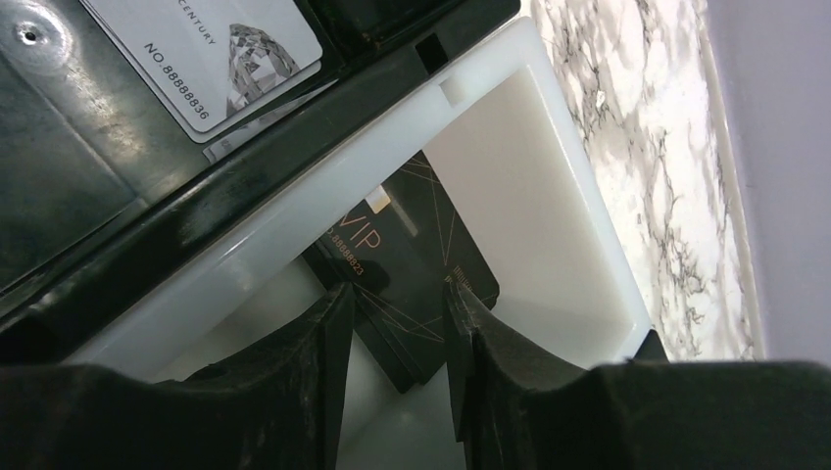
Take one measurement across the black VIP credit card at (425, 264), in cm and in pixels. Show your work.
True size ≈ 5.6 cm
Edges: (360, 311), (469, 234)
Size in the image = √((469 - 360)² + (311 - 234)²) = 133 px
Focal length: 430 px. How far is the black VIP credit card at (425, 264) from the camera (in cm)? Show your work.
Depth = focal length × true size / size in the image = 430 × 5.6 / 133 = 18.1 cm
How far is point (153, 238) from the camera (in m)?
0.065
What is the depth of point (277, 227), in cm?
7.5
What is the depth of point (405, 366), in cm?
17.1
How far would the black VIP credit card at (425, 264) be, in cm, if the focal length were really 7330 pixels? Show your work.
Depth = focal length × true size / size in the image = 7330 × 5.6 / 133 = 308.6 cm
